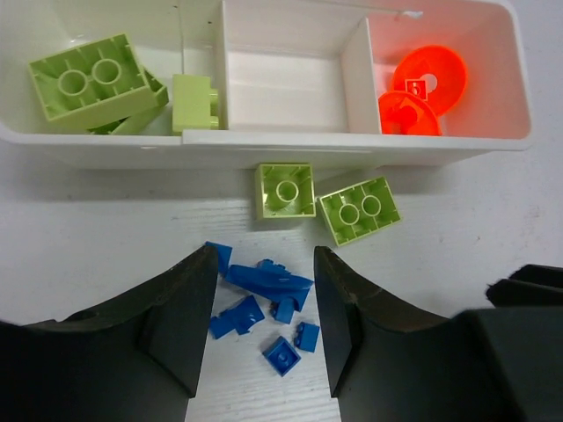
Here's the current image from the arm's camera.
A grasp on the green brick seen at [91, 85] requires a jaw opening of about 47 mm.
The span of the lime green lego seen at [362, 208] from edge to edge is 31 mm.
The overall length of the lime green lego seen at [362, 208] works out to 44 mm.
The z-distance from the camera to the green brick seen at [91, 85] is 158 mm.
